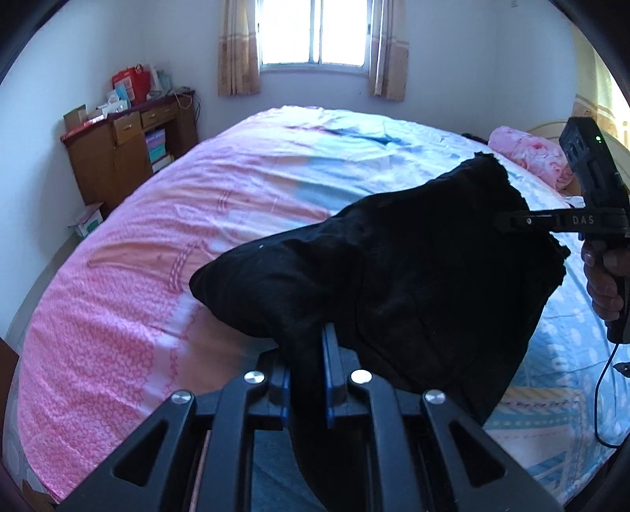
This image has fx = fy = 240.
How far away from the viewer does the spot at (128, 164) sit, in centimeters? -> The depth is 111.0 cm.
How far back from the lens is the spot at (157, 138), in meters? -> Estimated at 1.360 m.
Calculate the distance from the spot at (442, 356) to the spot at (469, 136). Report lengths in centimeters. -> Best guess: 205.0 cm.
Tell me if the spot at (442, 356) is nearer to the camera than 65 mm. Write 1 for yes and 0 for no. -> 0
